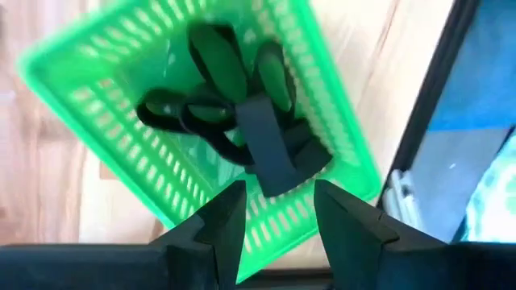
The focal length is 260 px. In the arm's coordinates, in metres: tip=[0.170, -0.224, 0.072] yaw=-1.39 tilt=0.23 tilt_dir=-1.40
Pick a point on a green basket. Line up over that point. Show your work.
Green basket: pixel (106, 105)
Where the gripper would land: (257, 151)
Gap right in the picture ≈ -0.077 m
Gap up in the picture ≈ 0.030 m
Picture right, in the arm's axes = (cos(yaw), sin(yaw)) = (cos(-1.39), sin(-1.39)) = (0.180, -0.984)
Picture up, in the arm's axes = (-sin(yaw), cos(yaw)) = (0.984, 0.180)
Move = gap right × picture right + gap up × picture up = -0.077 × (0.180, -0.984) + 0.030 × (0.984, 0.180) = (0.016, 0.081) m
Target = tip + move = (0.170, -0.224) + (0.016, 0.081) = (0.186, -0.143) m
Distance to move = √(0.016² + 0.081²) = 0.083 m
Lined up before moving (within 0.02 m)? 0.083 ≥ 0.02, so no
